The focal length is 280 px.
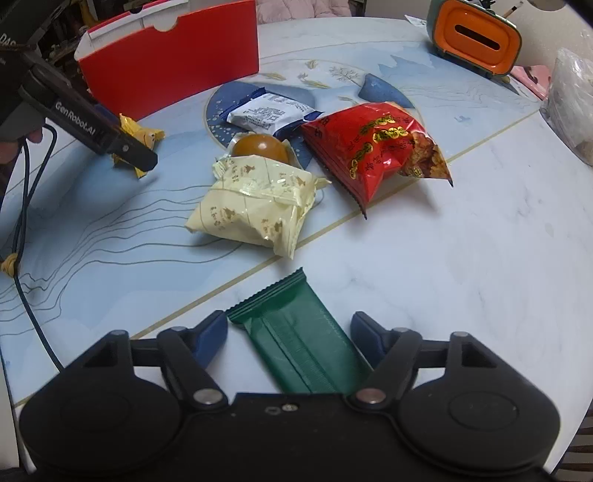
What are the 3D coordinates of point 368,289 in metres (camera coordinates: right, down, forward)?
(0.050, 0.024, 0.171)

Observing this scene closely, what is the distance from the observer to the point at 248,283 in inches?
6.79

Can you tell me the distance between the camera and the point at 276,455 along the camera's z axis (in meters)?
0.041

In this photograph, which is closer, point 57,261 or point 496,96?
point 57,261

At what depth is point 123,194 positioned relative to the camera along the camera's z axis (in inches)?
8.15

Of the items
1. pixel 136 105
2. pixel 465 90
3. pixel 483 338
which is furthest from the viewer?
pixel 465 90

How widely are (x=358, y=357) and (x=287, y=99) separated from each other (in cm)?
23.4

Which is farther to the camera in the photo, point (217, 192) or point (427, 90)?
point (427, 90)

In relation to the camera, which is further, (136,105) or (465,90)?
(465,90)

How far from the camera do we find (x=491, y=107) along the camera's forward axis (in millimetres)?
305

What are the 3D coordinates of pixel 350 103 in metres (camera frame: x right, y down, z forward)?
(0.066, -0.165, 0.269)

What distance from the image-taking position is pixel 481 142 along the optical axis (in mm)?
255

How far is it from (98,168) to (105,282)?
0.451 ft

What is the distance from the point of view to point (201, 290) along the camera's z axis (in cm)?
16.9

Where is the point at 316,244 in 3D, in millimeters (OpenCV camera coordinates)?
(17, -6, 186)

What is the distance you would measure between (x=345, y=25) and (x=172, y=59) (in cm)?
42.5

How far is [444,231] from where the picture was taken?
0.193 metres

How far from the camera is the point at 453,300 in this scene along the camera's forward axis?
167 millimetres

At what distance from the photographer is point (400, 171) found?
0.195 meters

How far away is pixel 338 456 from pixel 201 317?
0.451 feet

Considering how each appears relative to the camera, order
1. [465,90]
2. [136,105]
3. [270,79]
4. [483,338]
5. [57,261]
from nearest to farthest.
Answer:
[483,338] < [57,261] < [136,105] < [270,79] < [465,90]

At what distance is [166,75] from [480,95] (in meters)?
0.465

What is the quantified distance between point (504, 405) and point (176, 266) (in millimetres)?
188
